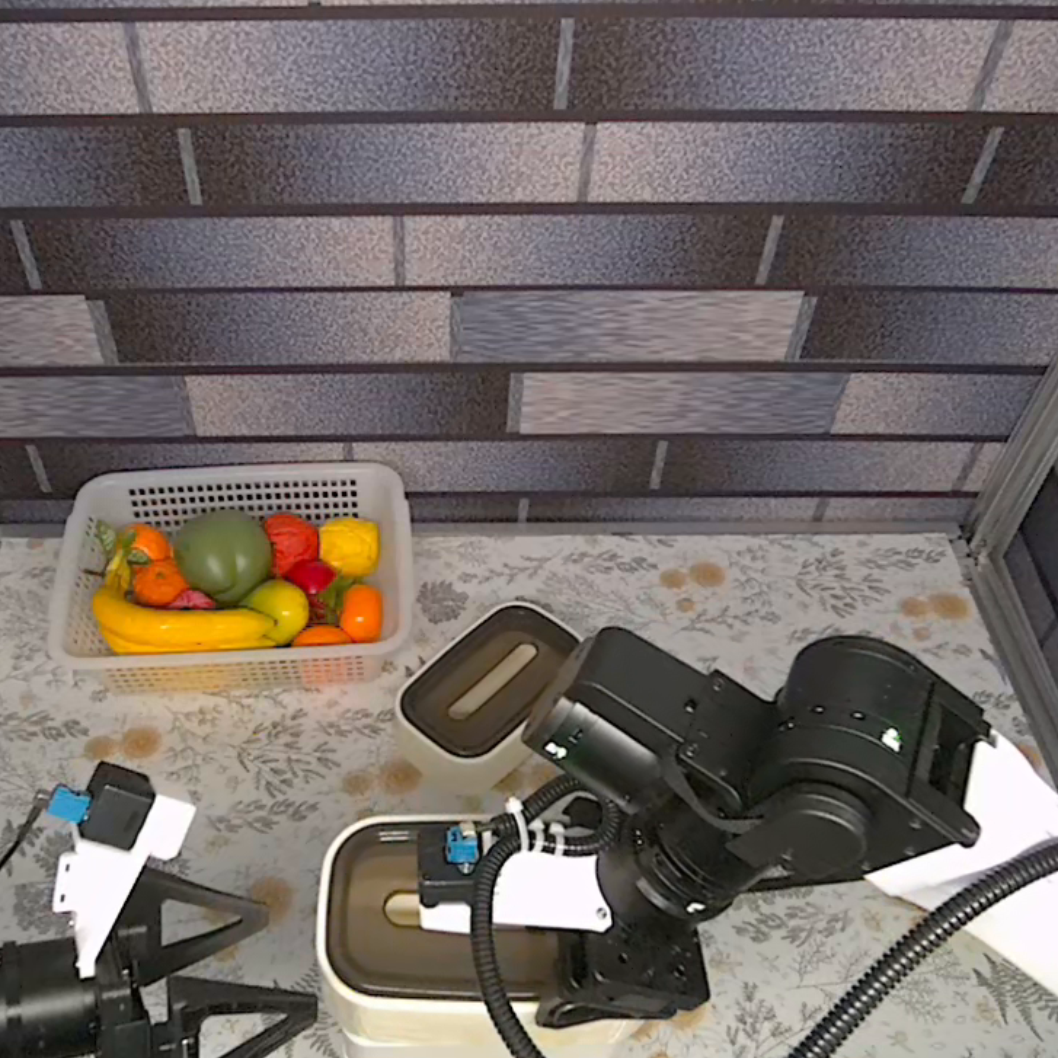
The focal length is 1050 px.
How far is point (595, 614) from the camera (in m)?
1.161
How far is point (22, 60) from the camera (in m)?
0.871
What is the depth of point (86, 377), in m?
1.114
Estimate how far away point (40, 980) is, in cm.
49.1
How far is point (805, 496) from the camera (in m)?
1.255
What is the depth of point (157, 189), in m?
0.960
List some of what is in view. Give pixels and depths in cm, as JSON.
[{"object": "red toy pepper", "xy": [293, 540], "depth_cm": 113.4}, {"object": "white plastic fruit basket", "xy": [374, 491], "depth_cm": 115.4}, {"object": "orange toy fruit", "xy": [363, 610], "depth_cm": 108.9}, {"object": "yellow-green toy lemon", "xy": [284, 603], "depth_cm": 104.4}, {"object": "yellow toy pepper", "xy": [348, 545], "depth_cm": 113.7}, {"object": "yellow toy banana", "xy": [128, 626], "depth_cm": 101.4}]
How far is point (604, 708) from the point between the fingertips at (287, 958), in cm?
24.0
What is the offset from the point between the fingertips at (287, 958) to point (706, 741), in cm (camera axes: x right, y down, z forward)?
18.8, -12.9, -12.8
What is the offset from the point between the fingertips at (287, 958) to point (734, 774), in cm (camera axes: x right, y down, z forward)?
19.8, -11.6, -13.3
